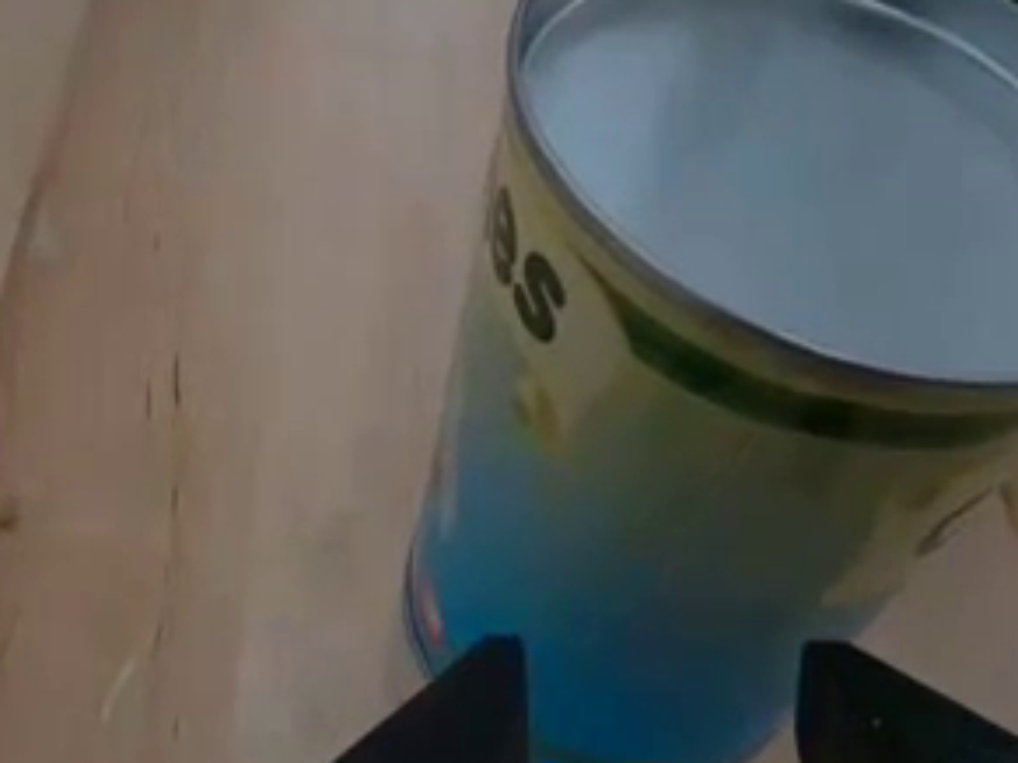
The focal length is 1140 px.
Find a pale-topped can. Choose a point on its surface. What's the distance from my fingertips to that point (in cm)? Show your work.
Where the fingertips would meet: at (682, 703), depth ~ 11.0 cm
Pale-topped can: at (816, 323), depth ~ 9.9 cm
Forward = object depth - fingertip depth = 9.9 - 11.0 = -1.1 cm
Right of the fingertips ~ 1.1 cm
Down from the fingertips ~ -3.5 cm
Distance = sqrt(forward**2 + right**2 + down**2) = sqrt((-1.1)**2 + 1.1**2 + (-3.5)**2) = 3.8 cm
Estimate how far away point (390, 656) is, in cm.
17.2
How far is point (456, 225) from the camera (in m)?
0.225
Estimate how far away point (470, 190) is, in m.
0.231
